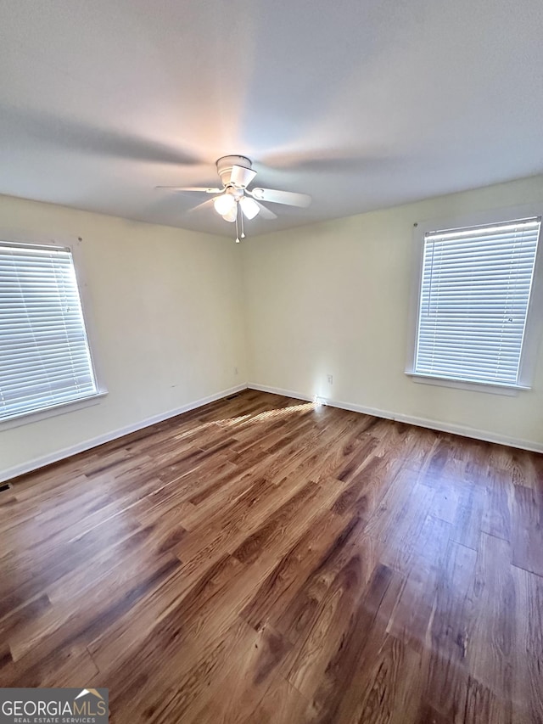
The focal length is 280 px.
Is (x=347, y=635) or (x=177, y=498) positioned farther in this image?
(x=177, y=498)

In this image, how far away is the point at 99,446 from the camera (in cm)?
291

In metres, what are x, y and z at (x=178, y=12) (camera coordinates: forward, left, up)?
(0.89, 0.29, 1.11)

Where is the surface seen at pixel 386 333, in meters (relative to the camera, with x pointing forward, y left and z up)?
(3.13, -1.28, 0.32)

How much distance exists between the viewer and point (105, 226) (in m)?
2.79

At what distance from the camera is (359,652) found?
115cm

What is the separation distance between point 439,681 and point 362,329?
276 cm

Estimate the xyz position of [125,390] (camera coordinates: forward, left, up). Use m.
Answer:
(3.13, 1.63, -0.32)

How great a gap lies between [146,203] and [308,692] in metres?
3.25

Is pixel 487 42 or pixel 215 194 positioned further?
pixel 215 194

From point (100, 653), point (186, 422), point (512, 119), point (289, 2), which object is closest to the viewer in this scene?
point (289, 2)

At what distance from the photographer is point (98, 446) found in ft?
9.56

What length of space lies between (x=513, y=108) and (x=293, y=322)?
2730 millimetres

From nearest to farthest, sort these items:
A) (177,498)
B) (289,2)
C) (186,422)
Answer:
(289,2), (177,498), (186,422)

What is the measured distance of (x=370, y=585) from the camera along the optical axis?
142cm

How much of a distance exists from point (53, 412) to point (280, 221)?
9.99 ft

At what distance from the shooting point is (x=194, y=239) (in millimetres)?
3570

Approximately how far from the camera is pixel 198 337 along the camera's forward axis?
12.4ft

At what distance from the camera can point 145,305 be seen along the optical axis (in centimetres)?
319

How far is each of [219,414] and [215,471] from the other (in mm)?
1251

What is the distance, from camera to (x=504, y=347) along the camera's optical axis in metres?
2.50

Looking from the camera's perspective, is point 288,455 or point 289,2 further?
point 288,455

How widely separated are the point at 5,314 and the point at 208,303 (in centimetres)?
207
